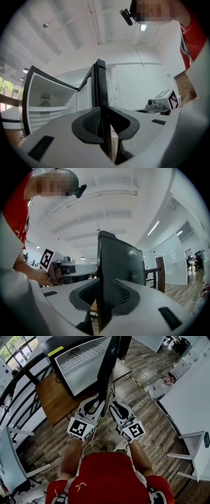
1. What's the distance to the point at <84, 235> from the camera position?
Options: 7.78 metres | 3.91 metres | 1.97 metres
3.91 metres
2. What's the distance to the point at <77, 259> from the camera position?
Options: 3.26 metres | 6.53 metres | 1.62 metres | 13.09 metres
6.53 metres
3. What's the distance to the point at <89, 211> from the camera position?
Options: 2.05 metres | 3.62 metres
2.05 metres
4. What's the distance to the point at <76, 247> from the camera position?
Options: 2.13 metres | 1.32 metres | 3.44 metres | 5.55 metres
5.55 metres
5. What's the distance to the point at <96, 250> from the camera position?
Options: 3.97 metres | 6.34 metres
6.34 metres
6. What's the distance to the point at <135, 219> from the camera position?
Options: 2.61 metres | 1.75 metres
1.75 metres
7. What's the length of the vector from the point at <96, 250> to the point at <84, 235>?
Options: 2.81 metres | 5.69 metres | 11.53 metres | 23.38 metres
2.81 metres
